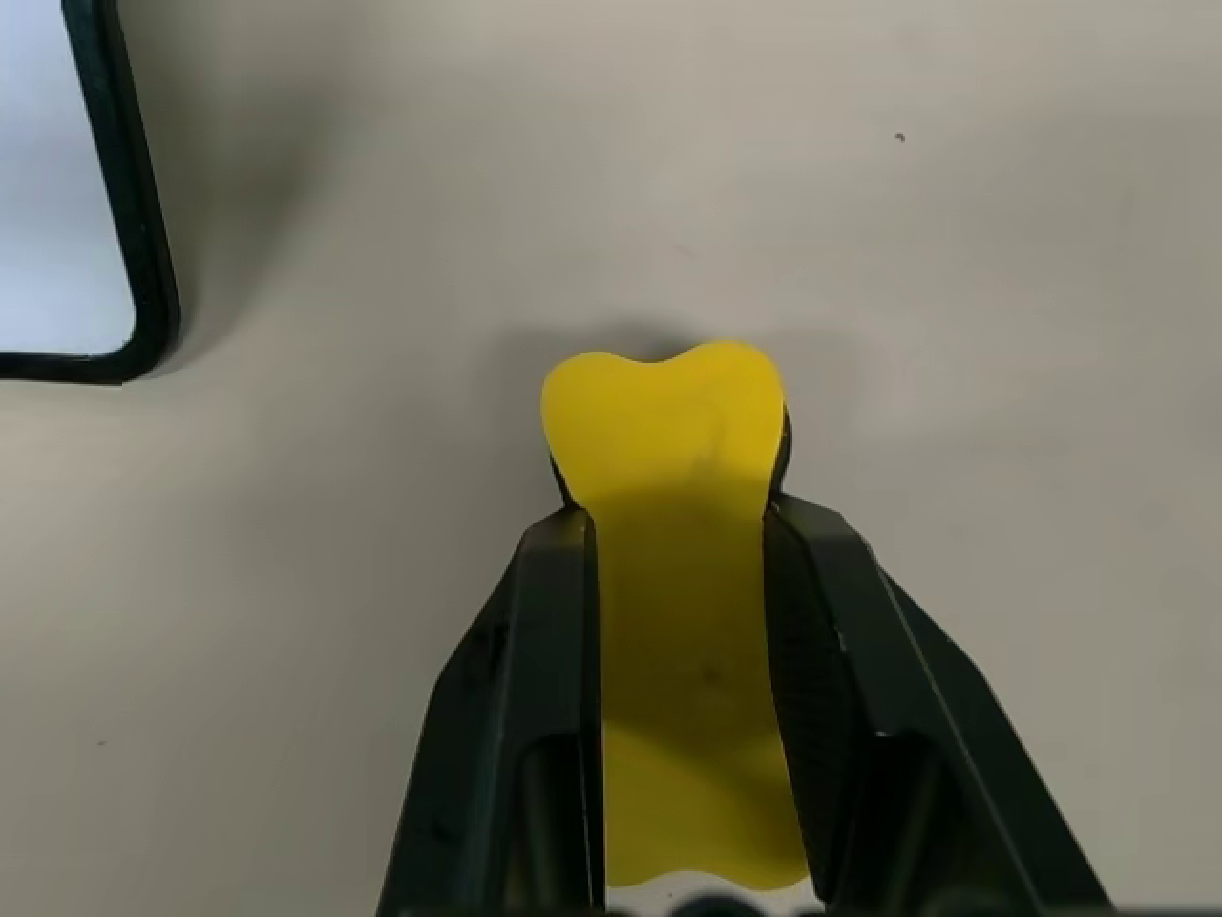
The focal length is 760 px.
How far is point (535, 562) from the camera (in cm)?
7.6
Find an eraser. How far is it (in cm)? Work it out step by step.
Pixel: (673, 629)
Edge pixels: (663, 360), (683, 873)
Size in pixels = sqrt((683 - 663)**2 + (873 - 360)**2) = 513 px
True size ~ 6.1 cm
Depth = focal length * true size / size in pixels = 760 * 6.1 / 513 = 9.0 cm
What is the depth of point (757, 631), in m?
0.090
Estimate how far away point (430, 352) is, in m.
0.110
